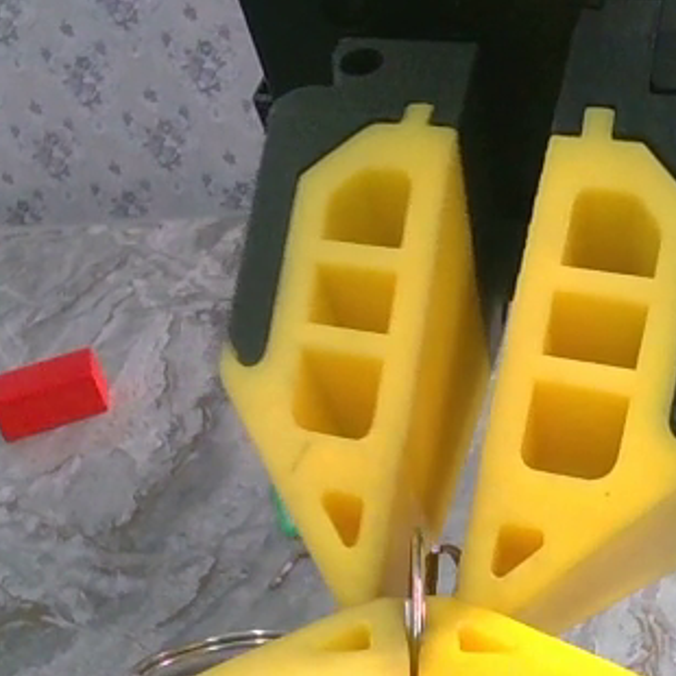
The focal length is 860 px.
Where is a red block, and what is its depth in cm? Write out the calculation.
Pixel: (49, 393)
Edges: (37, 362), (57, 426)
Size in the image = sqrt((57 - 37)**2 + (426 - 362)**2) = 67 px
True size ~ 3.9 cm
Distance from the camera = focal length * true size / size in the image = 860 * 3.9 / 67 = 50.1 cm
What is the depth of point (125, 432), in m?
0.481
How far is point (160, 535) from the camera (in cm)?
40.8
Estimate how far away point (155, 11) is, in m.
0.707
